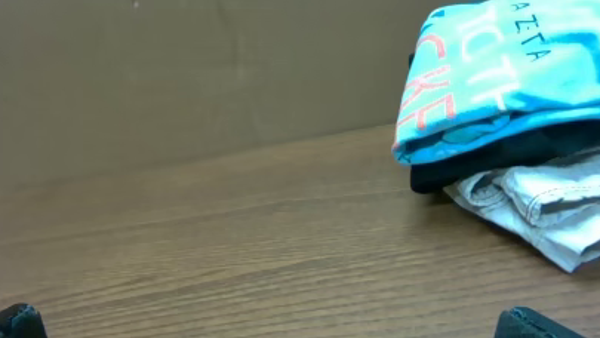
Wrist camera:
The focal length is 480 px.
lens-to-point [418, 292] distance: 35.7 centimetres
depth of point [430, 147]: 37.5 centimetres
sensor-to-point [359, 309] distance: 35.5 centimetres
point [569, 55] depth (from camera): 33.0 centimetres
more remote of point [588, 193] and point [295, 100]: point [295, 100]
Euclidean distance point [572, 283] to point [569, 55]: 15.3 centimetres
